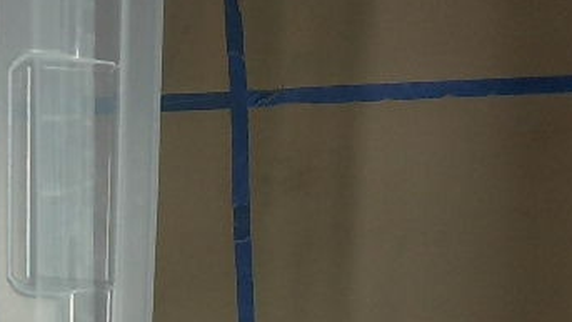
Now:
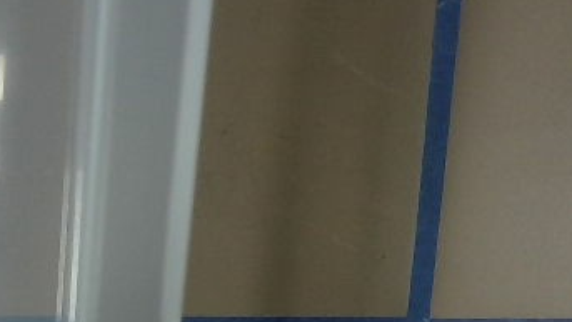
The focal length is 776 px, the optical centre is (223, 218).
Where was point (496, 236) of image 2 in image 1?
out of view
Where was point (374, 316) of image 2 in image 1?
out of view
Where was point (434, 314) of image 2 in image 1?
out of view
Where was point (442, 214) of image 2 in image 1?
out of view
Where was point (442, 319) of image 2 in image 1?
out of view
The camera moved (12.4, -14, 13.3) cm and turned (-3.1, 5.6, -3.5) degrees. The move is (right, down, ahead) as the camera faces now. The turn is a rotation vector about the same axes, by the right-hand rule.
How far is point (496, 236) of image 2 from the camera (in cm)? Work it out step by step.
Same point in image 1: out of view, so can't triangulate
Depth by eye ≈ 33.4 cm
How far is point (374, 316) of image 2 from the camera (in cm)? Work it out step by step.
Same point in image 1: out of view, so can't triangulate
Depth by eye ≈ 33.8 cm
